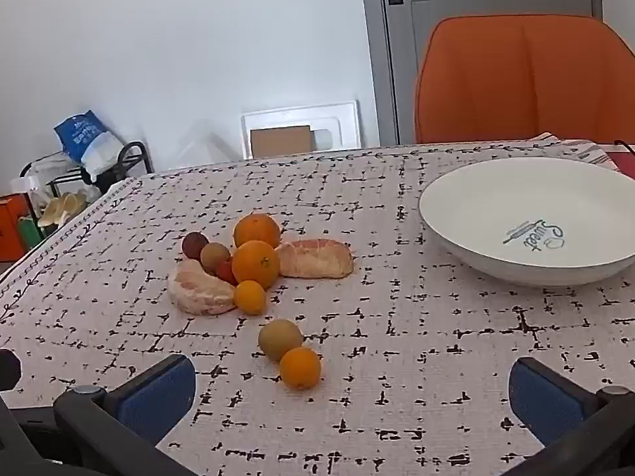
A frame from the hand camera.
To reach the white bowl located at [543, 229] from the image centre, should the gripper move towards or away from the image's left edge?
away from
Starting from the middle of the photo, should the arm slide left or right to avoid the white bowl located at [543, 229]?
left
